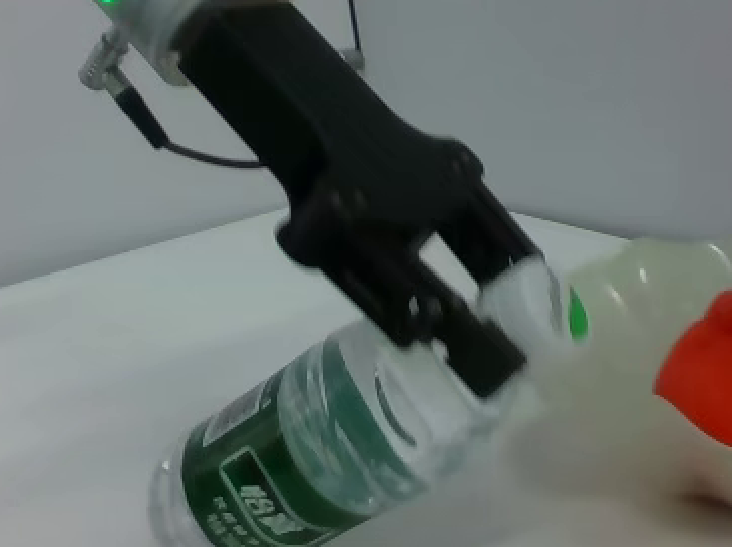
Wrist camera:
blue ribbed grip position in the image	Blue ribbed grip not found
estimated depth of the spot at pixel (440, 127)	38.3 in
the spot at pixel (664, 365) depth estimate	18.4 in
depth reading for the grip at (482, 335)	13.9 in
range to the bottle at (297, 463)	15.7 in
